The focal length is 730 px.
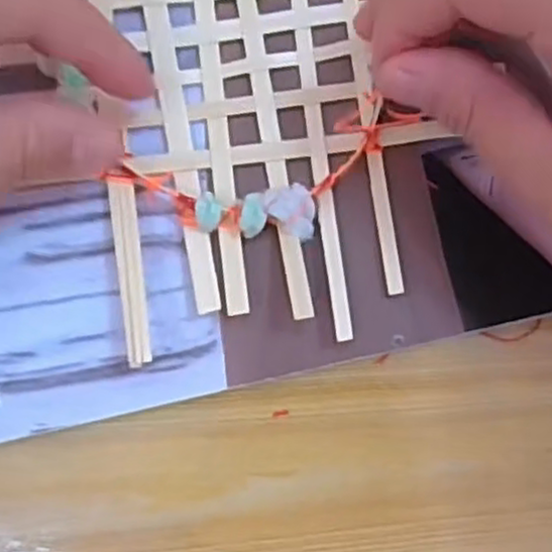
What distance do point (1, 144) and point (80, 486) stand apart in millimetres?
103

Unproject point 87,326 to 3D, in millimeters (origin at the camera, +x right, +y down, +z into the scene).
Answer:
(-53, 15, 217)

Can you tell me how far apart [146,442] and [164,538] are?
0.029 metres

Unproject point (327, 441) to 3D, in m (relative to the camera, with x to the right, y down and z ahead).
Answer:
(0.016, 0.051, 0.223)

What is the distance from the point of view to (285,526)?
21.9 centimetres

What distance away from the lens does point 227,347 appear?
218 millimetres

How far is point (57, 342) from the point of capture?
216mm

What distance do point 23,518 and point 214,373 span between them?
6.9cm

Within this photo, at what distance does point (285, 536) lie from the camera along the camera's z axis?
21.9 cm

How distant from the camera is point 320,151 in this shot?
0.736 ft

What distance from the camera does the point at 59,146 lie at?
7.54 inches

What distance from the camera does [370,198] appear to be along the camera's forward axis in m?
0.223

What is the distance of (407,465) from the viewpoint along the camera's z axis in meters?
0.221

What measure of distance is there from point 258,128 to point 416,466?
0.115 m

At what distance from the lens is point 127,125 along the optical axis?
0.224 metres

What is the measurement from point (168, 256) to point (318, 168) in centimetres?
5.2

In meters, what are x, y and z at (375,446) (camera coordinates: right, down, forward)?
(0.031, 0.053, 0.222)
